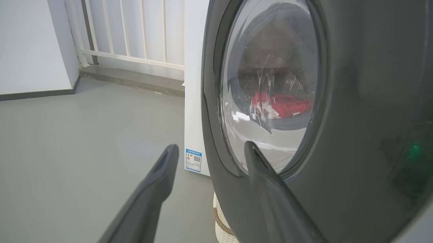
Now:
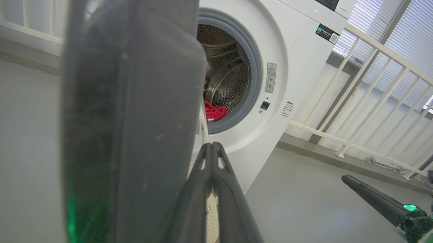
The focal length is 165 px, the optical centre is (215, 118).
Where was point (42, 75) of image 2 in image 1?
[140, 90]
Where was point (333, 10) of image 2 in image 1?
out of view
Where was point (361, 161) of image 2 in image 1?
out of view
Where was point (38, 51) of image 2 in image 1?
[135, 72]
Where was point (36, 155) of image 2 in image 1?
[148, 153]
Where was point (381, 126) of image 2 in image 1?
out of view
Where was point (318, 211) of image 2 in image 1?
out of view
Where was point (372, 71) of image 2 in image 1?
out of view
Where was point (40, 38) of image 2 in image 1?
[135, 62]
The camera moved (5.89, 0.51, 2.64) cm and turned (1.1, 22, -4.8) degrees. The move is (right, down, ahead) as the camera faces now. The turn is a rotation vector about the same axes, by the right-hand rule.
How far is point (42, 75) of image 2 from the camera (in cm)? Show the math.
In image 1: (140, 90)
Lens distortion: too large to triangulate
Depth: about 101.6 cm
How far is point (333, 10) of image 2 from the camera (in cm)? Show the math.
In image 1: out of view, so can't triangulate
Depth: about 36.2 cm
